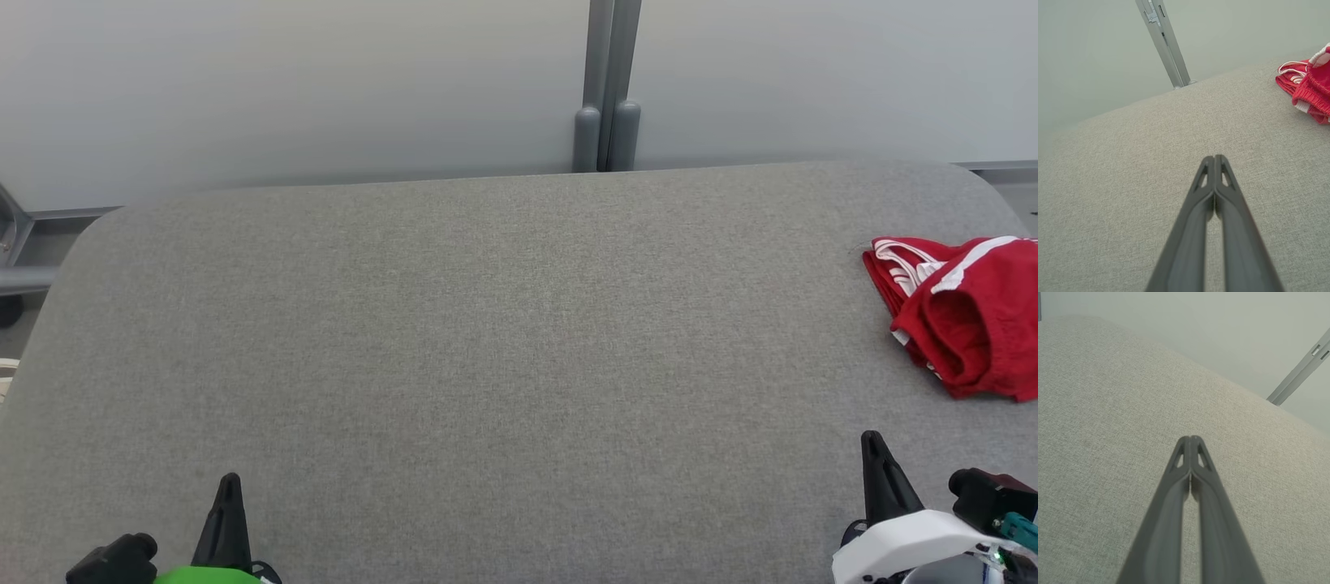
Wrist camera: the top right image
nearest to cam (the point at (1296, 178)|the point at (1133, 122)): the point at (1296, 178)
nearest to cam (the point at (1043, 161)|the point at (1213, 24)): the point at (1043, 161)
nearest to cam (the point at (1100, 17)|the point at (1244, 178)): the point at (1244, 178)
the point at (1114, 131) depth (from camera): 0.435 m
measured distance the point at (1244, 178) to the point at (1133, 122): 0.281 m
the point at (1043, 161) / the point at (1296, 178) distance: 0.492 m
